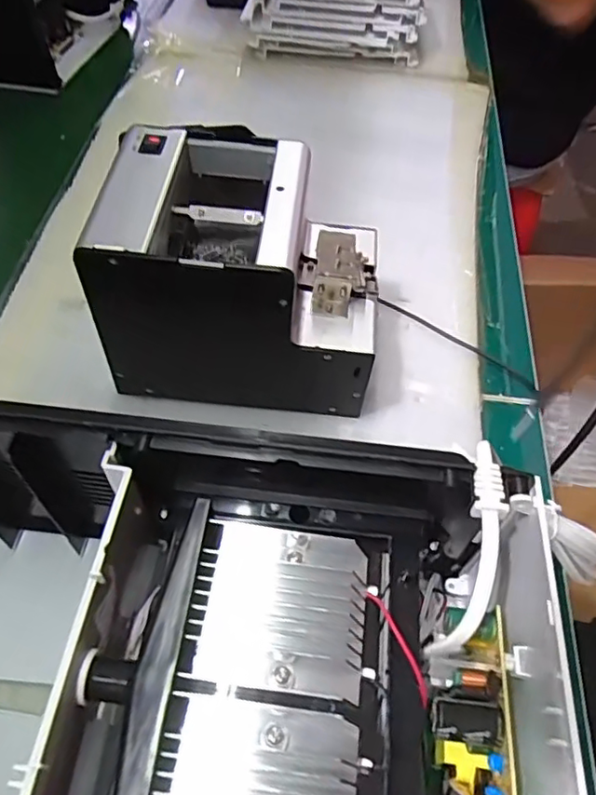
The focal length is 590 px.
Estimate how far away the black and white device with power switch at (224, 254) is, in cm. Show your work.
Edges: (73, 264), (376, 264)
Physical size ≈ 21.2 cm
Apparent size = 376 - 73 = 303 px
Distance = focal length · physical size / apparent size = 590 · 21.2 / 303 = 41.3 cm
